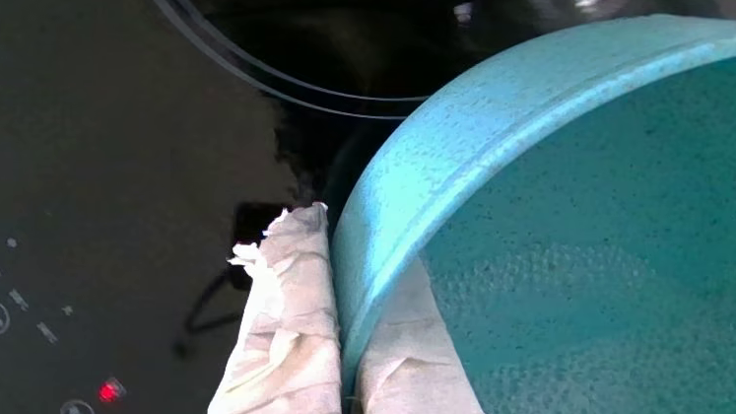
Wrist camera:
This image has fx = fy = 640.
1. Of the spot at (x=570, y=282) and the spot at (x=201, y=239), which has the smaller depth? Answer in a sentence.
Of the spot at (x=201, y=239) and the spot at (x=570, y=282), the one nearer the lens is the spot at (x=570, y=282).
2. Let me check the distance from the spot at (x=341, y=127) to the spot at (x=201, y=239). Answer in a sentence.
The direct distance between the spot at (x=341, y=127) and the spot at (x=201, y=239) works out to 2.5 in.
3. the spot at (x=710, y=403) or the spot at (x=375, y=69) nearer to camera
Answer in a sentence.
From the camera's viewpoint, the closer of the spot at (x=710, y=403) and the spot at (x=375, y=69) is the spot at (x=710, y=403).
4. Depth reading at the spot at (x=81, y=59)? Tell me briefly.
The spot at (x=81, y=59) sits 8.3 in from the camera.
